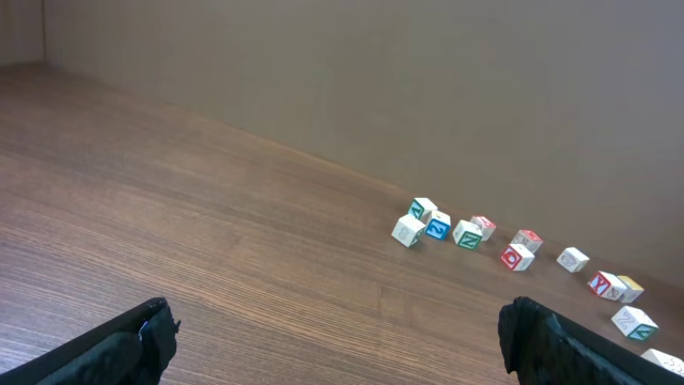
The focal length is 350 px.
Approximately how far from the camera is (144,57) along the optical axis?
0.595 meters

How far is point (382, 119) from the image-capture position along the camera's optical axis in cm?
59.9

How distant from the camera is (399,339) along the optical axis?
0.334m

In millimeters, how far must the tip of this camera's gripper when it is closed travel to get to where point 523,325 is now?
47

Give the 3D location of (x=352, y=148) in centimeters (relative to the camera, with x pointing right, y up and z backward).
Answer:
(1.7, 8.1, -62.9)

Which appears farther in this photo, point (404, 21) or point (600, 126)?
point (600, 126)

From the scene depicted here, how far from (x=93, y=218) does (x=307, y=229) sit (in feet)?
0.734

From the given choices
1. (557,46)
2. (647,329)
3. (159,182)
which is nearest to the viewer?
(159,182)

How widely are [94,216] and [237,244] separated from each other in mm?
139

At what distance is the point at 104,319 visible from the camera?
0.841 ft

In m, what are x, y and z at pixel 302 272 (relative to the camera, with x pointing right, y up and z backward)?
(-0.042, -0.084, -0.369)

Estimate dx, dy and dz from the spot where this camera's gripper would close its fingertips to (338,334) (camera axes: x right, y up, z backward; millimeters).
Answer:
(-3, -95, -220)

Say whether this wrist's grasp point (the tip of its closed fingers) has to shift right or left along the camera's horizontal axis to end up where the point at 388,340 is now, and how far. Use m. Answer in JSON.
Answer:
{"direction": "right", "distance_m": 0.044}

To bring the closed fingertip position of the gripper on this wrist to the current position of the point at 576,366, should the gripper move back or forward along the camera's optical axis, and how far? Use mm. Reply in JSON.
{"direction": "back", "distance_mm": 27}

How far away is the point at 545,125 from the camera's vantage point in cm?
57.0

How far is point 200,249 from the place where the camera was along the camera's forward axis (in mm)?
347

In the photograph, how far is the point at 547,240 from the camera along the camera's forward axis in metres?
0.663

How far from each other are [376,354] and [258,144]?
1.329 feet

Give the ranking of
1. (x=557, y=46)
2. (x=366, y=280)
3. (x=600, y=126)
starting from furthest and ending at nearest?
(x=600, y=126) > (x=557, y=46) > (x=366, y=280)

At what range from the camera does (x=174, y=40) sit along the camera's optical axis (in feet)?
1.895

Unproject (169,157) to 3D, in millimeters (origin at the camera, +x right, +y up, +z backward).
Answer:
(-236, 48, -471)

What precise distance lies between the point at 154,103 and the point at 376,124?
1.281ft

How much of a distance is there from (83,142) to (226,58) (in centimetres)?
25.6

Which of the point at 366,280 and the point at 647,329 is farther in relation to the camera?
the point at 647,329

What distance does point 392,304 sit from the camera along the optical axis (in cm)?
37.3

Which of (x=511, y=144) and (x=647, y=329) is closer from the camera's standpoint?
(x=647, y=329)

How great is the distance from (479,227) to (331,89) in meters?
0.333
